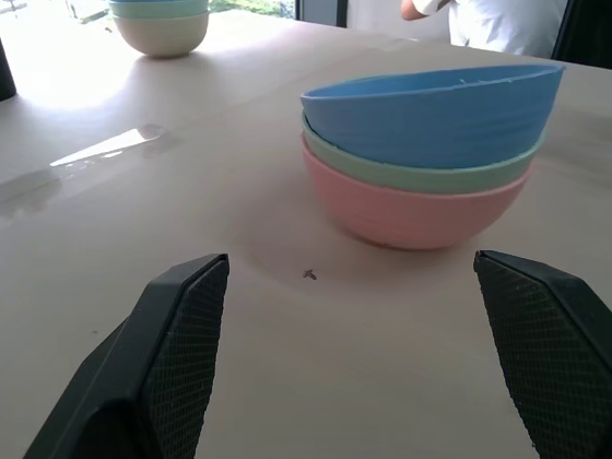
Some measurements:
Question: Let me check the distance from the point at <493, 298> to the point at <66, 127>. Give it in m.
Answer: 0.443

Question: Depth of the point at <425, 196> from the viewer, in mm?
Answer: 205

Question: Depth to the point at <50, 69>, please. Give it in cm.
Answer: 58.9

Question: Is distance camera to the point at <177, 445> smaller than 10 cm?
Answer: Yes.

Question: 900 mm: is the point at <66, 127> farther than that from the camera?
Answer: No.

